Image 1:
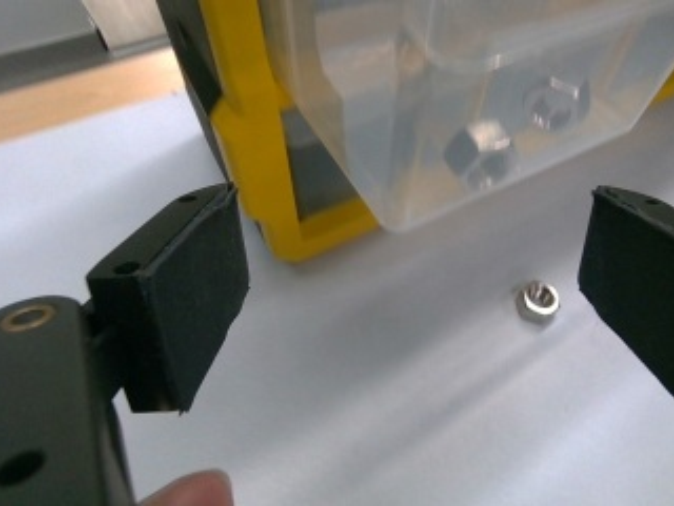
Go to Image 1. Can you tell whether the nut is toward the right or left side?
Right.
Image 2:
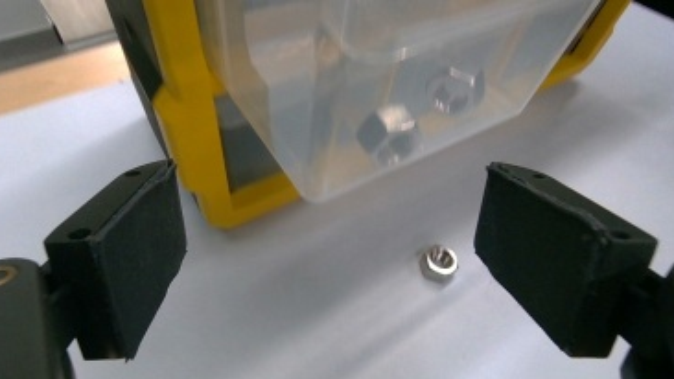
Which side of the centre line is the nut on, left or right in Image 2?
Right.
